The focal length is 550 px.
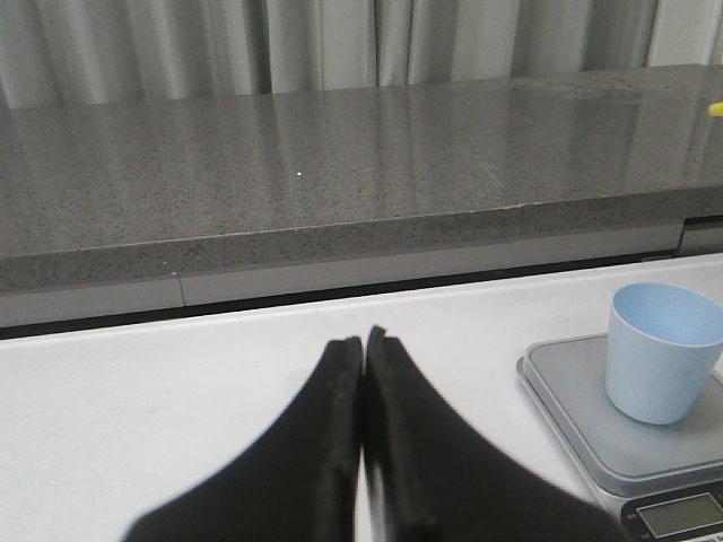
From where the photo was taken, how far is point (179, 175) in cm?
71.9

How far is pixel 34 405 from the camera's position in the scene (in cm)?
49.3

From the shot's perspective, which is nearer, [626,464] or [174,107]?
[626,464]

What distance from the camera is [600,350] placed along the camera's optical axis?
0.477m

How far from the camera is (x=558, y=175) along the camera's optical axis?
2.219 ft

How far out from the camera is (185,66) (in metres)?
1.089

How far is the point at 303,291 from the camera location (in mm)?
619

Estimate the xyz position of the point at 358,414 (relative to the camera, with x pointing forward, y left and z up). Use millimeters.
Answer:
(102, 1, -31)

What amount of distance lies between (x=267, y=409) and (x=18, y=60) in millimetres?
909

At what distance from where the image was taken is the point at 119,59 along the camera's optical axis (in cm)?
106.9

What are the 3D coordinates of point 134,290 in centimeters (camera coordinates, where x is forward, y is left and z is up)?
(58.2, 23.8, -4.7)

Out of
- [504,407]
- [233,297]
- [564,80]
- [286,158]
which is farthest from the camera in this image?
[564,80]

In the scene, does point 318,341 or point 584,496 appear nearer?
point 584,496

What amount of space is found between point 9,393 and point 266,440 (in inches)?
21.20

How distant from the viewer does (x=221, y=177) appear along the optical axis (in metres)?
0.710

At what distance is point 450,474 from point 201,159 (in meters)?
0.759

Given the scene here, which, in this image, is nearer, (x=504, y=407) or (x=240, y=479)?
(x=240, y=479)

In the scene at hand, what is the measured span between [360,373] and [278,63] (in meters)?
1.084

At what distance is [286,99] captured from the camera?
1071 millimetres

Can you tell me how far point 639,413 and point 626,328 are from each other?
0.072 meters

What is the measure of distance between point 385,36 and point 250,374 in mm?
814

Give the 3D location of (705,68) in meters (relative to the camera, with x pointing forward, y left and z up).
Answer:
(1.201, -0.738, 0.382)

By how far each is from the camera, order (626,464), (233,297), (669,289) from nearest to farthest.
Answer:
(626,464) → (669,289) → (233,297)
